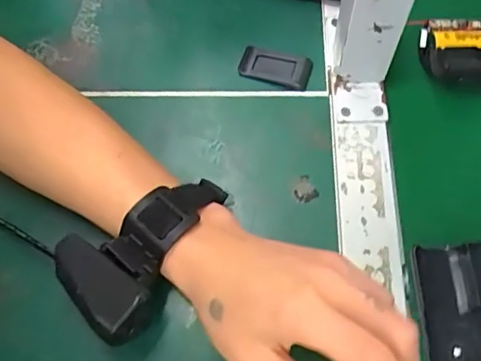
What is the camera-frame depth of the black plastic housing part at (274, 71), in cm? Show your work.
Edges: (239, 62), (309, 77)
Physical size across the view ≈ 5.8 cm
Apparent size = √((309 − 239)² + (77 − 62)²) = 72 px
Focal length ≈ 520 px
Distance from the camera = focal length × physical size ÷ apparent size = 520 × 5.8 ÷ 72 = 41.9 cm
